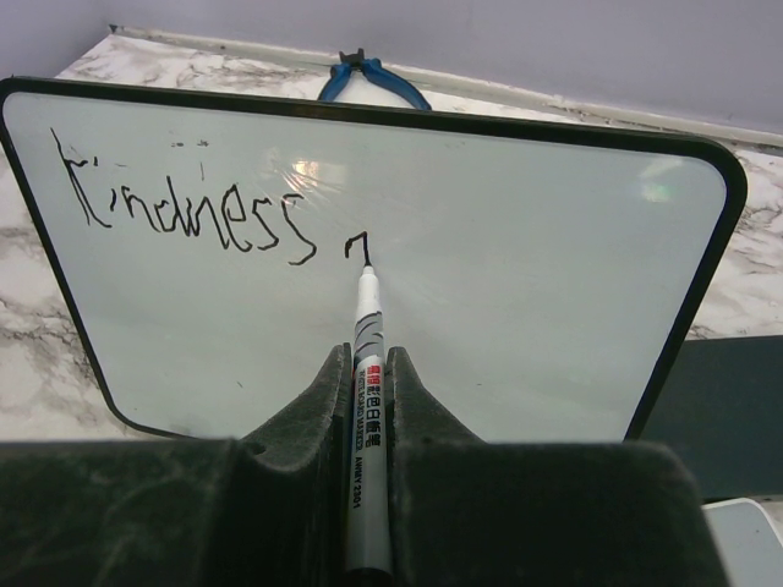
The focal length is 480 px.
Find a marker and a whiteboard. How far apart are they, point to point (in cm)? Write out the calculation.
Marker: at (368, 557), depth ~ 7.5 cm
Whiteboard: at (540, 251), depth ~ 17.8 cm
Gap in the image plane ~ 8.2 cm
Depth gap = 17.8 - 7.5 = 10.3 cm
Total distance = sqrt(gap in the image plane**2 + depth gap**2) = sqrt(8.2**2 + 10.3**2) = 13.2 cm
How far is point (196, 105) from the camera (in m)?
0.182
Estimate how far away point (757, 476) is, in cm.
27.0
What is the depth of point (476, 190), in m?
0.172
